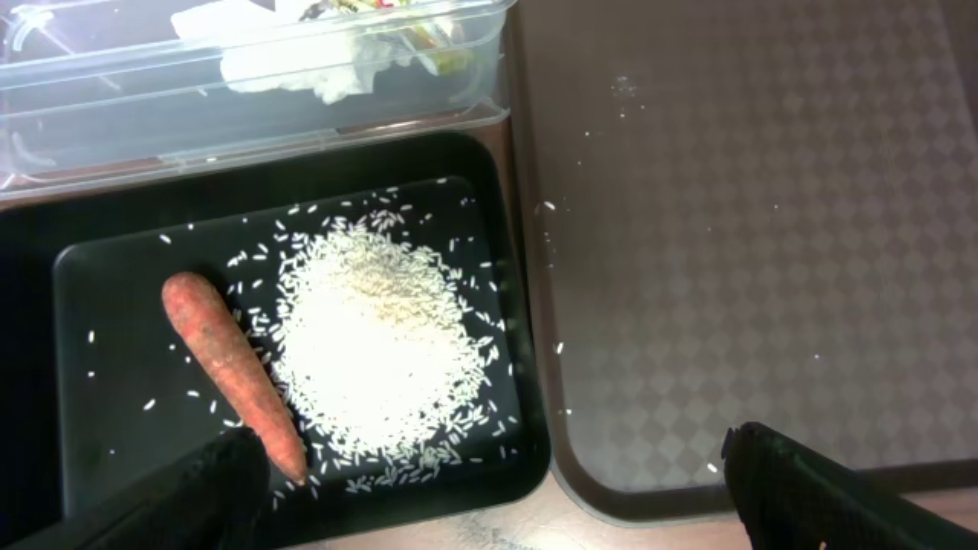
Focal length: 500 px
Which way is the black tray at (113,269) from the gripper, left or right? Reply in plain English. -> To grasp the black tray at (113,269), the jaws have to slide left.
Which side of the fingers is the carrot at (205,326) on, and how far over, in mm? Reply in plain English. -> In the left-right direction, the carrot is displaced from the claw by 146 millimetres left.
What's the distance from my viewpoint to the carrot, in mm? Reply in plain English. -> The image puts the carrot at a depth of 252 millimetres.
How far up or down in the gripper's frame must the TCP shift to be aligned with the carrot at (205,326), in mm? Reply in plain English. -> For the arm to point straight at the carrot at (205,326), its up/down shift in the gripper's own frame is 62 millimetres down.
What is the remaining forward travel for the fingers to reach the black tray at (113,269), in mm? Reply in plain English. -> Looking down the gripper's axis, the fingertips are behind the black tray at (113,269) by 184 millimetres.
